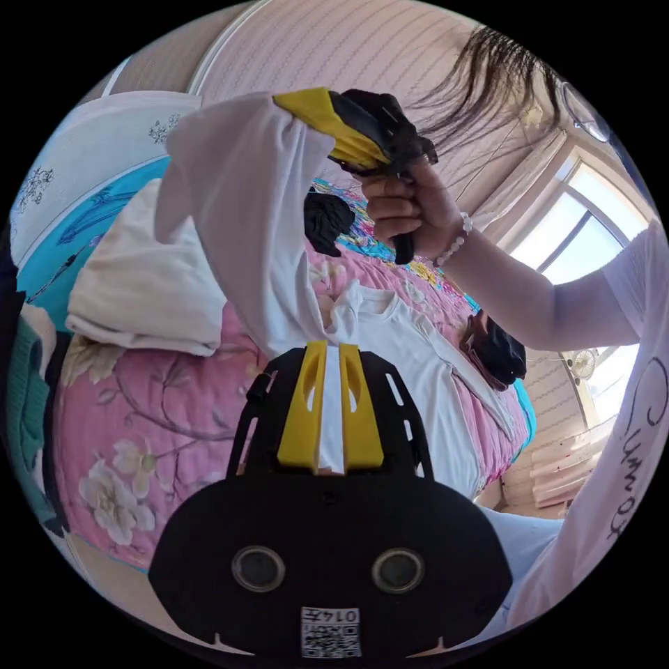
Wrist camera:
### Estimate how far from the lens the surface at column 458, row 383 is.
56.5 cm.

### Hey, which is nearer the camera, the surface at column 334, row 272 or the surface at column 207, row 404?
The surface at column 207, row 404.

### Length of the straight line joining the surface at column 458, row 383 and the surface at column 334, row 272?
53.8 cm.

### Say the depth of the surface at column 324, row 181.
138.0 cm.

### Could you work out the distance between the surface at column 364, row 428 and the surface at column 207, row 404?
27.6 cm.

### If I'm looking through this camera, how far away is the surface at column 388, row 283?
69.4 cm.

### Determine the distance from the surface at column 336, row 217 to the surface at column 324, row 181.
96.9 cm.

